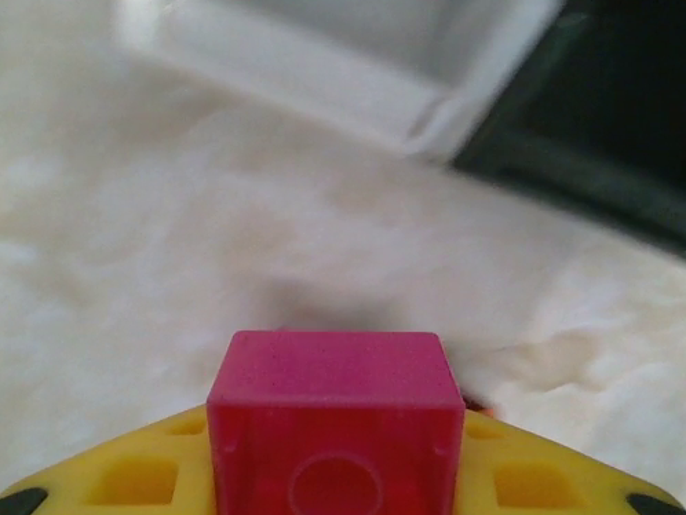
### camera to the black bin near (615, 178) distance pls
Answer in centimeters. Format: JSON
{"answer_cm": 19.4}

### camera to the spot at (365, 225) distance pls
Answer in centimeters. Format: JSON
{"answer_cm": 22.1}

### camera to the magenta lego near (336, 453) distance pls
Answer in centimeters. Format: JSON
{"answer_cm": 6.9}

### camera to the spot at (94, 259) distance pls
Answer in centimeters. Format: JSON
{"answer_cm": 20.0}

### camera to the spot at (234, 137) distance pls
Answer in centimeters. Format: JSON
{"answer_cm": 21.0}

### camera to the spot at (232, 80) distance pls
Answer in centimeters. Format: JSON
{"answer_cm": 17.8}

